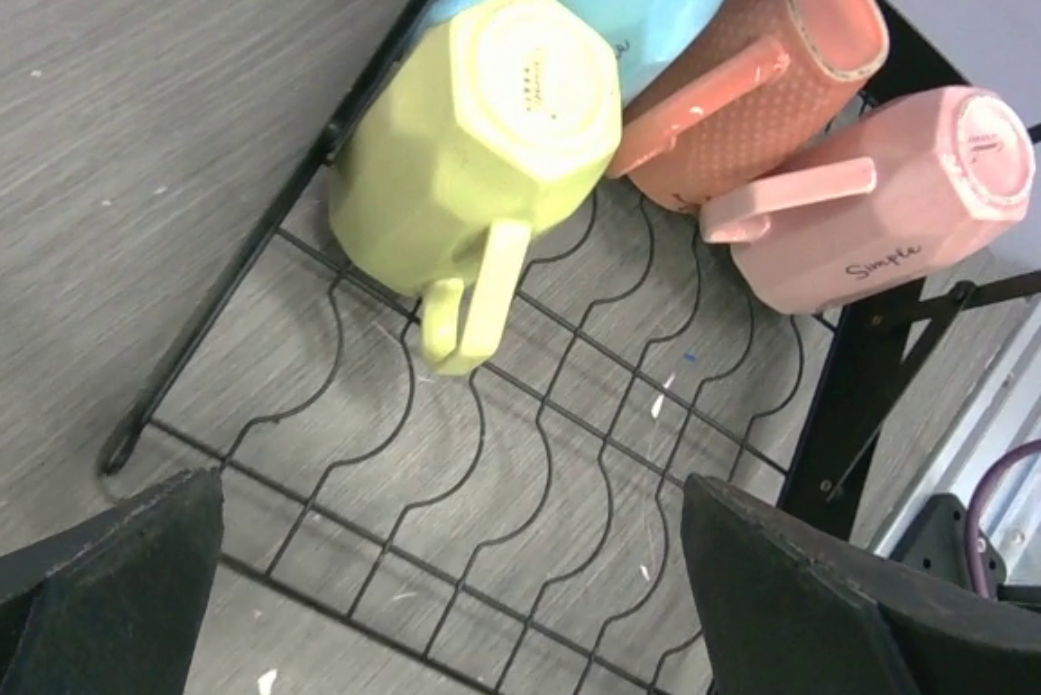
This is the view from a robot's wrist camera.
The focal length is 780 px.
Tell me the width of the yellow cup in the real world. (in mm)
73 mm
Actual length of the yellow cup, please. (in mm)
120 mm
Which of the dish rack or the yellow cup is the shorter distance from the camera?
The yellow cup
